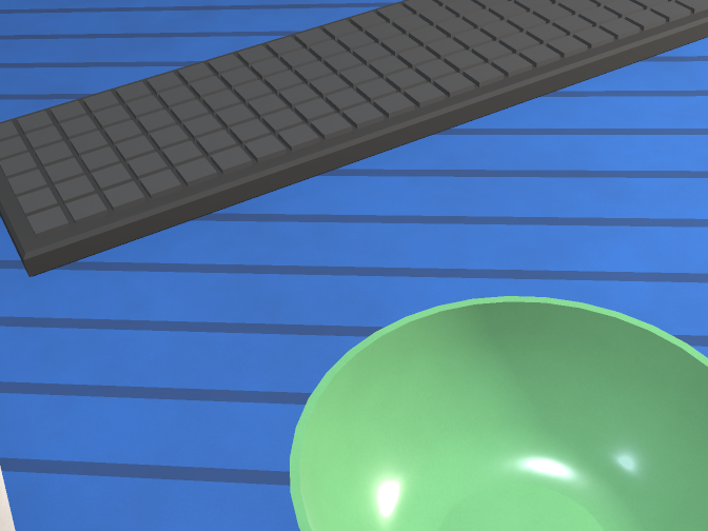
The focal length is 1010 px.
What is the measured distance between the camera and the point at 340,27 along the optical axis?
1.995ft

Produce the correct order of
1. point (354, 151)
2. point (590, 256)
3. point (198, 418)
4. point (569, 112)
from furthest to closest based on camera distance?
point (569, 112)
point (354, 151)
point (590, 256)
point (198, 418)

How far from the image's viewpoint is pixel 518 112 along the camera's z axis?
0.554 m

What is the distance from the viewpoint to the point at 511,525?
0.341 metres

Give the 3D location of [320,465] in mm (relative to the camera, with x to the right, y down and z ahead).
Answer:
(-11, 64, 322)

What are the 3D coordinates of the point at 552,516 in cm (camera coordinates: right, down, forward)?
(6.7, 8.5, 34.3)

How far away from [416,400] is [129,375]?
0.126 metres

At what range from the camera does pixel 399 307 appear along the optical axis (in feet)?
1.427

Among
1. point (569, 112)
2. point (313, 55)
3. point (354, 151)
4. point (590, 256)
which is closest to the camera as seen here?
point (590, 256)

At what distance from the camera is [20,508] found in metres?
0.361

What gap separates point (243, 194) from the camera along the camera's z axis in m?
0.497

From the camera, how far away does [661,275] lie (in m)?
0.442

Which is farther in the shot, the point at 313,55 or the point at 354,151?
the point at 313,55

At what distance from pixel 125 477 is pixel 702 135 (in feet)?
1.115

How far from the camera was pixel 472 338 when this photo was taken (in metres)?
0.360

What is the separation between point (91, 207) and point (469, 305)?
0.210 metres

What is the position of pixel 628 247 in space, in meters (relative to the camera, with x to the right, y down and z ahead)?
(0.124, -0.008, 0.459)

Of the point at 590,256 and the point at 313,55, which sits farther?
the point at 313,55

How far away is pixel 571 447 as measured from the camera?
35.8 centimetres

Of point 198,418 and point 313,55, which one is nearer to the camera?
point 198,418

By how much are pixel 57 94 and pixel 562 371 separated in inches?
14.76

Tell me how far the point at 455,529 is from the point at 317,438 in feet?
0.196

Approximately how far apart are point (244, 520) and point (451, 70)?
0.302 meters
